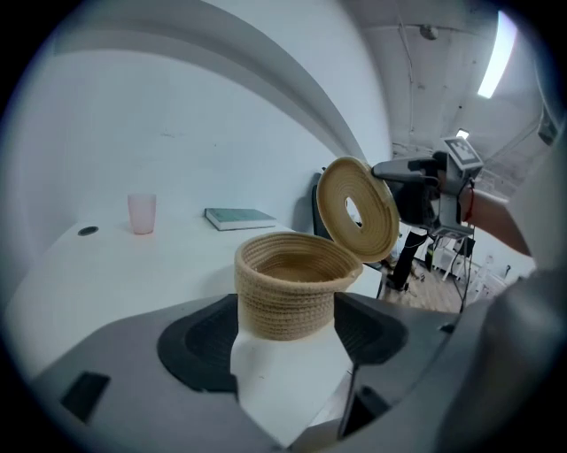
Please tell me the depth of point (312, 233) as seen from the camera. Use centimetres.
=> 123.7 centimetres
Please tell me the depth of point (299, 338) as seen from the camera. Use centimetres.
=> 14.3 centimetres
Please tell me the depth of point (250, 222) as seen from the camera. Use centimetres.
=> 48.7 centimetres
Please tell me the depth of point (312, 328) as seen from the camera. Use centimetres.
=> 14.5 centimetres
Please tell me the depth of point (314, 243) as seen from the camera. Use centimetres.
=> 27.3 centimetres
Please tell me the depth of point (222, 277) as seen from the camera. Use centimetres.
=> 22.4 centimetres
